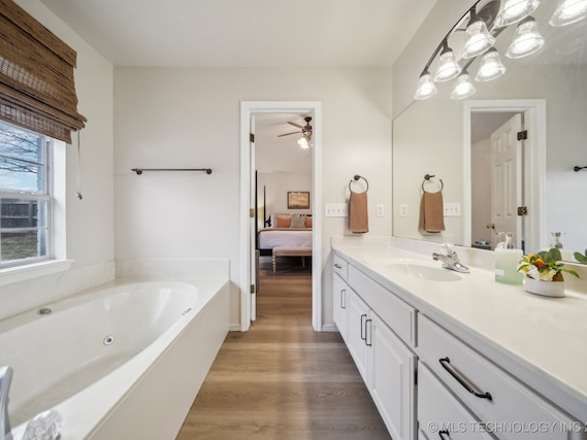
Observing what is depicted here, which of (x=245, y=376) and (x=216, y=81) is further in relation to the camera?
(x=216, y=81)

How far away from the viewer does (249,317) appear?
207cm

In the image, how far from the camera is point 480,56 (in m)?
1.21

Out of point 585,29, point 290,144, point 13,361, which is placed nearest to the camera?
point 585,29

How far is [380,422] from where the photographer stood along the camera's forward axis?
3.97ft

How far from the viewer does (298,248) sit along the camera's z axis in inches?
165

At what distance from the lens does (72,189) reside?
1.59m

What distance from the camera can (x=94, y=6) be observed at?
4.62 ft

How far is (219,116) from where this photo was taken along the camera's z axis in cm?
200

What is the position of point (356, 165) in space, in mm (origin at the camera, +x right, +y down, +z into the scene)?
(545, -485, 2055)

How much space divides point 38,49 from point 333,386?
2628 millimetres

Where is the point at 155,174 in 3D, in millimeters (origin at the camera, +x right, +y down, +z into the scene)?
(-1240, -405, 1986)

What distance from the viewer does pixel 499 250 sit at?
39.0 inches

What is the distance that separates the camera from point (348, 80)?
2.03 metres

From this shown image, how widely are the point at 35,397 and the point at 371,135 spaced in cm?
275

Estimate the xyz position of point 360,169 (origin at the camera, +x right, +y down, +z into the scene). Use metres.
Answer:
(0.58, -0.45, 2.06)

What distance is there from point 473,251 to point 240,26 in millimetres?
2044

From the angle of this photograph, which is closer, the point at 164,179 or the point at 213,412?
the point at 213,412

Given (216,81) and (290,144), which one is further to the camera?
(290,144)

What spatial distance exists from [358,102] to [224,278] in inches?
77.0

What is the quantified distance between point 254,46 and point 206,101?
59 cm

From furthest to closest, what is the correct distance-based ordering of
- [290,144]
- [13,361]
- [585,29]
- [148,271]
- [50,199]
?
[290,144] → [148,271] → [50,199] → [13,361] → [585,29]

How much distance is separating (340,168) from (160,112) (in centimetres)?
167
